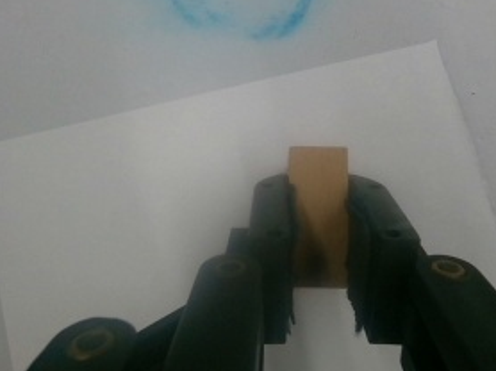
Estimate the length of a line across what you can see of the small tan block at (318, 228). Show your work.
Real span ≈ 3.4 cm
Opposite edges: (318, 147), (318, 286)
Apparent span = 286 − 147 = 139 px
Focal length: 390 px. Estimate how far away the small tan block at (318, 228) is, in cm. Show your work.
Distance from the camera = focal length × real span / apparent span = 390 × 3.4 / 139 = 9.5 cm
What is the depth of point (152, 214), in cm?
11.6
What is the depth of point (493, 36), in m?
0.13
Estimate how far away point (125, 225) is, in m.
0.12
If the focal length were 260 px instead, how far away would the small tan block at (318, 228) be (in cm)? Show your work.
Distance from the camera = focal length × real span / apparent span = 260 × 3.4 / 139 = 6.4 cm
